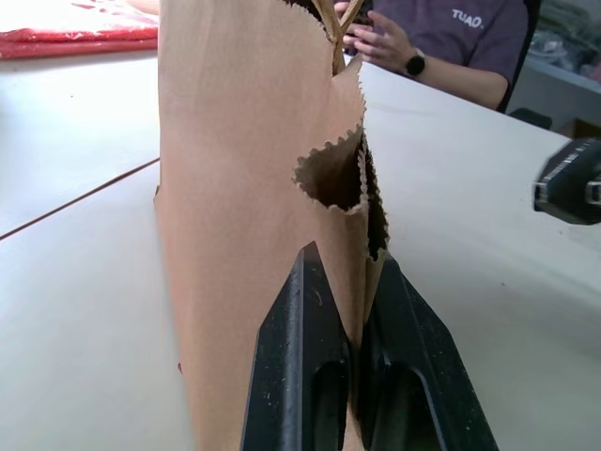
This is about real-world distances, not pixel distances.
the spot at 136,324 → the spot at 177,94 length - 0.110 meters.
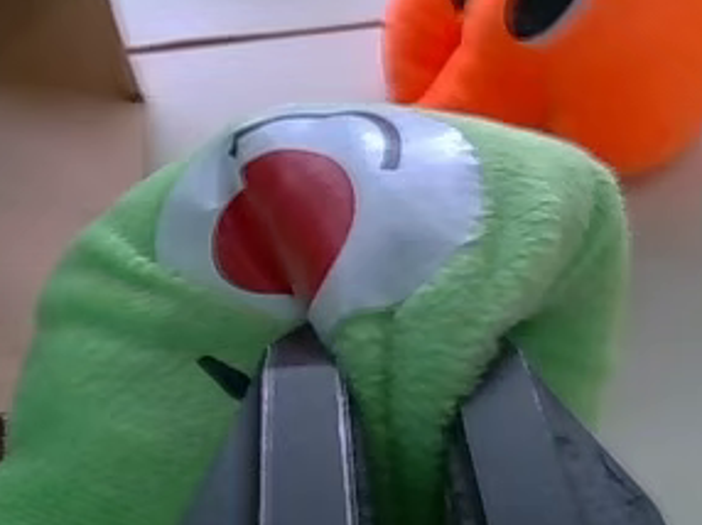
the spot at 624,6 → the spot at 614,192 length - 0.106 meters.
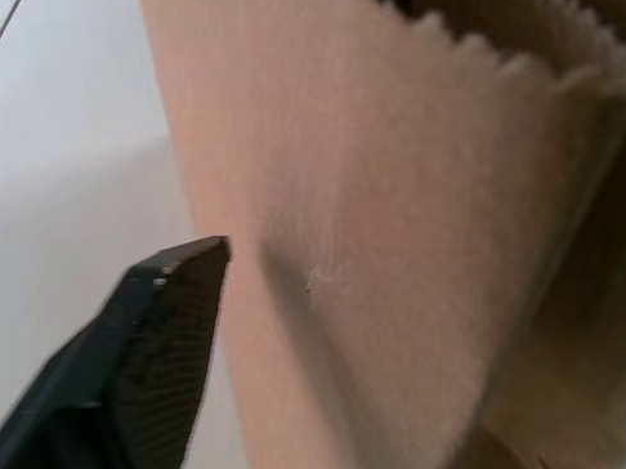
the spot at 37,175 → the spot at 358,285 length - 0.201 meters.
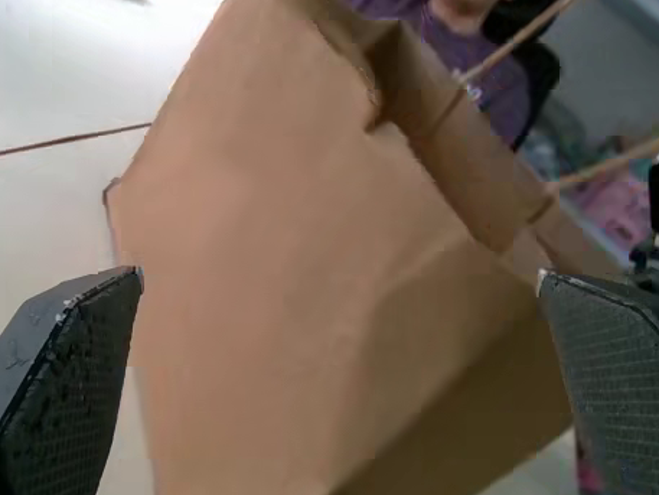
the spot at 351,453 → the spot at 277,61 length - 0.135 meters.
